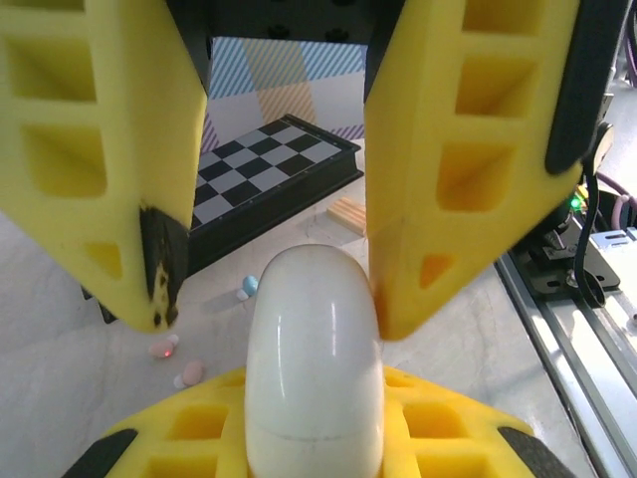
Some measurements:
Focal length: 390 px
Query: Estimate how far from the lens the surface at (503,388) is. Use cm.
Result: In camera coordinates, the surface at (503,388) has a depth of 28.3 cm.
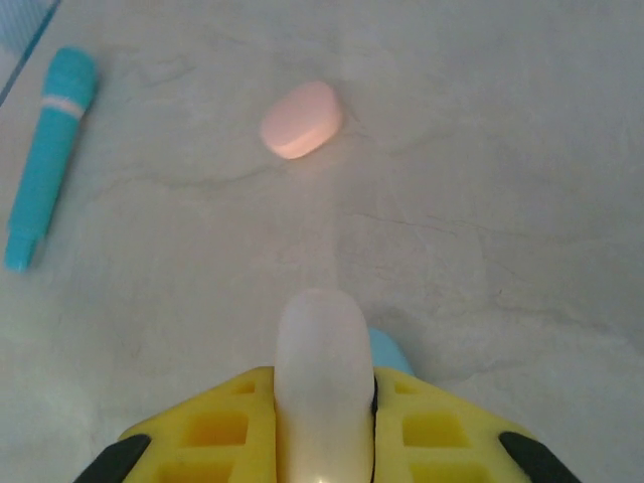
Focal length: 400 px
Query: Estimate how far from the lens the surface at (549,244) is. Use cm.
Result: In camera coordinates, the surface at (549,244) has a depth of 20.8 cm.
